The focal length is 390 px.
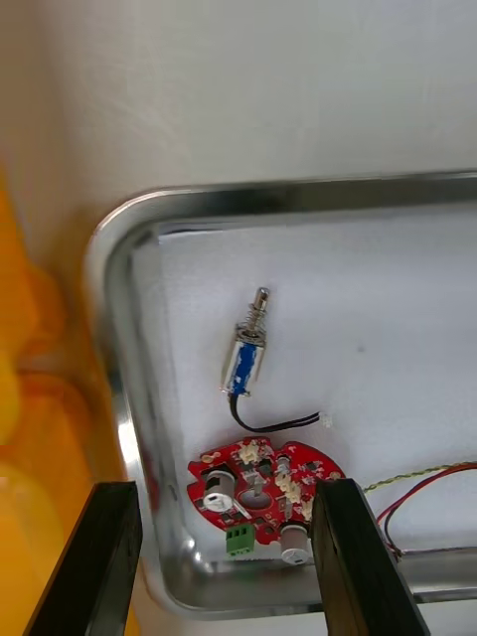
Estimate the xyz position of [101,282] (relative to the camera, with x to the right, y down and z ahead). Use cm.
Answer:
(-5.0, -1.0, 15.4)

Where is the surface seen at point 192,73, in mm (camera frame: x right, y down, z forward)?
(-14, -91, 150)

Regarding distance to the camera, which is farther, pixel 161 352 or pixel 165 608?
pixel 165 608

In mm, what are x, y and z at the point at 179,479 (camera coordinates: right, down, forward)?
(-29, 99, 225)

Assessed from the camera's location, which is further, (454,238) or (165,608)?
(165,608)

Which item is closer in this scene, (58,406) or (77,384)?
(58,406)

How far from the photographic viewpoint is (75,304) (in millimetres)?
182

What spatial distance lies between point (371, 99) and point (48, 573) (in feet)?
0.763

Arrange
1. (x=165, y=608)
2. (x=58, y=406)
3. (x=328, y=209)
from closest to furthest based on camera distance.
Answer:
(x=328, y=209)
(x=58, y=406)
(x=165, y=608)

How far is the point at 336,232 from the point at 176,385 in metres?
0.108

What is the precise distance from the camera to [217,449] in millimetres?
210

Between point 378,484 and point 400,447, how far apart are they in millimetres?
30

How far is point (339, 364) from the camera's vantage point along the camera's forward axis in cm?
20.1

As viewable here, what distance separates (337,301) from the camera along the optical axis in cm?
18.8

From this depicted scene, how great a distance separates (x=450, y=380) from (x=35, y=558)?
0.212m

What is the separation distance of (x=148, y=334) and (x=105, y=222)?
64 mm

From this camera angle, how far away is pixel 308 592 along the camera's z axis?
24.0 centimetres

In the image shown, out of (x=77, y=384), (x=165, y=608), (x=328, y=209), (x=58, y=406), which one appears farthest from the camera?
(x=165, y=608)

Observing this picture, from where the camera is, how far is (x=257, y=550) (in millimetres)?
250

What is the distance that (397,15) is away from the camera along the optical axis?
0.479 feet

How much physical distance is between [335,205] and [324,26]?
0.068 meters

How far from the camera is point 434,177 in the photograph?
0.144 metres

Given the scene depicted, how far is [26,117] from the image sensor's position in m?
0.152
